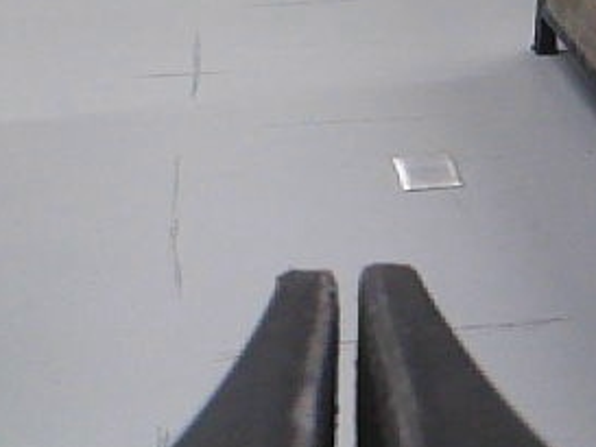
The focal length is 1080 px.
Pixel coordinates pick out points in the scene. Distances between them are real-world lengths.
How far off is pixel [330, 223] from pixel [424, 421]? 1.8 m.
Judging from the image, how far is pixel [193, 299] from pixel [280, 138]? 0.5 m.
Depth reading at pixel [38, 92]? 2.5 m.
